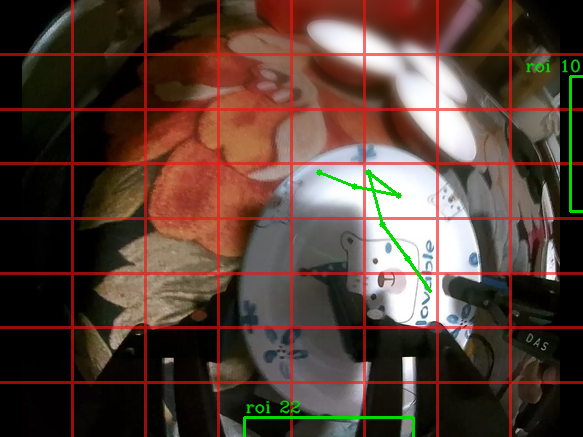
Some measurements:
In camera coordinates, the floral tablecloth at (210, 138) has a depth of fifteen centimetres.
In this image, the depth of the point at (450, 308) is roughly thirteen centimetres.
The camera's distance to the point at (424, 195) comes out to fourteen centimetres.
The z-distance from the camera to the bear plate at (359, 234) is fourteen centimetres.
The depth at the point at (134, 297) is eleven centimetres.
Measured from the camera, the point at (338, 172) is thirteen centimetres away.
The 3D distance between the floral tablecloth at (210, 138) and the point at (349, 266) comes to fourteen centimetres.
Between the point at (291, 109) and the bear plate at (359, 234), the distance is twelve centimetres.
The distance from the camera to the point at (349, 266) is thirteen centimetres.
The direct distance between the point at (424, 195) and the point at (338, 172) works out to eight centimetres.
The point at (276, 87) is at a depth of eighteen centimetres.
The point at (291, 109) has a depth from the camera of seventeen centimetres.
